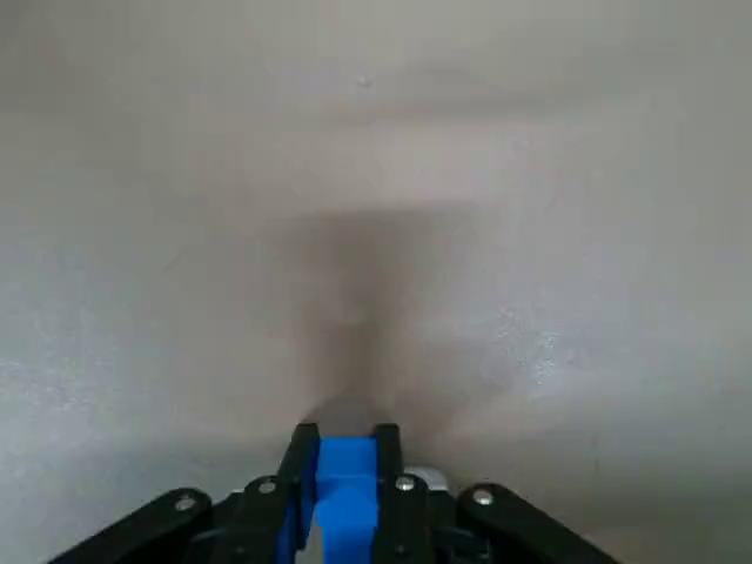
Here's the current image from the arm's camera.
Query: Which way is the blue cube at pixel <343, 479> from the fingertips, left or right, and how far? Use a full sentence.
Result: The left-right offset of the blue cube at pixel <343, 479> with respect to the end effector is 1 mm to the left.
